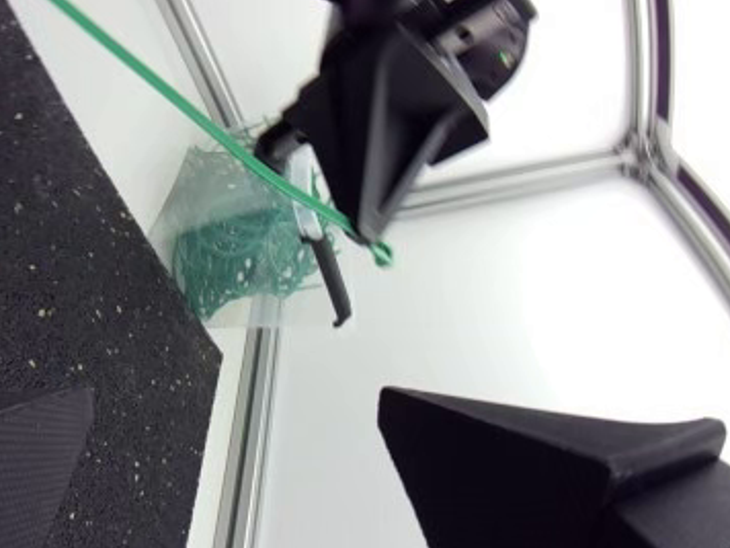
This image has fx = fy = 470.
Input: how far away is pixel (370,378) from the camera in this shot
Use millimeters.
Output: 637 millimeters
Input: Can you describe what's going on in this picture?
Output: A black robotic gripper holds one end of a long strand near a clear container of tangled strands, inside a white enclosure with metal rails.
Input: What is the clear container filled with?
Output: Tangled green strands
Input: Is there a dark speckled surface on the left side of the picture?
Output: Yes, a black surface with pale specks runs along the left side.
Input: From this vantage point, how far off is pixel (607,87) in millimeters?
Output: 737 millimeters
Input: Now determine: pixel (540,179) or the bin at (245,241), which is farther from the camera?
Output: pixel (540,179)
